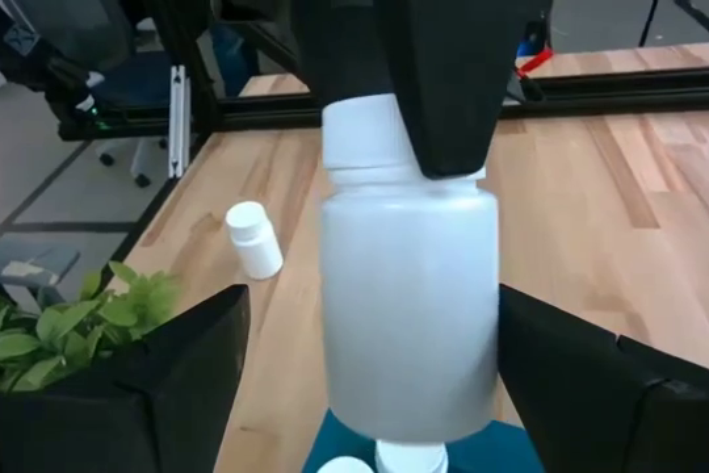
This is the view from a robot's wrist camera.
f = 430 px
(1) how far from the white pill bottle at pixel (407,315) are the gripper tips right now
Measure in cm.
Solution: 2.8
